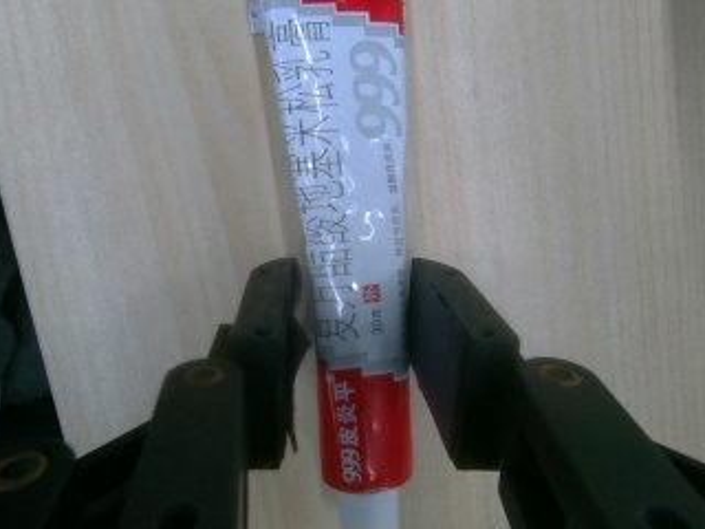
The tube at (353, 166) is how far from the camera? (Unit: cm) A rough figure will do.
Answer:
That's 8 cm.
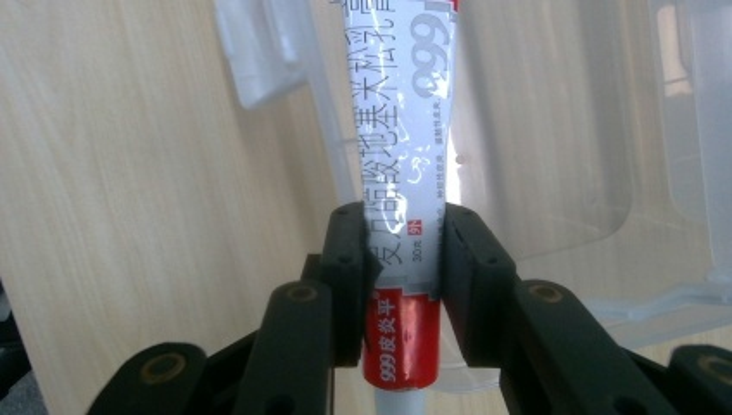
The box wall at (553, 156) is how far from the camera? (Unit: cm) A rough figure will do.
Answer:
That's 24 cm.
